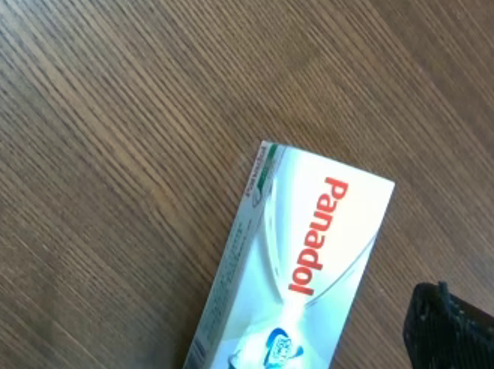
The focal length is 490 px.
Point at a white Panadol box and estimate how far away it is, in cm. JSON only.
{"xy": [310, 216], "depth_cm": 19.0}
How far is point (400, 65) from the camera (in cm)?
21.8
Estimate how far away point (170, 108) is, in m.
0.201
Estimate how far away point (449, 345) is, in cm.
8.0
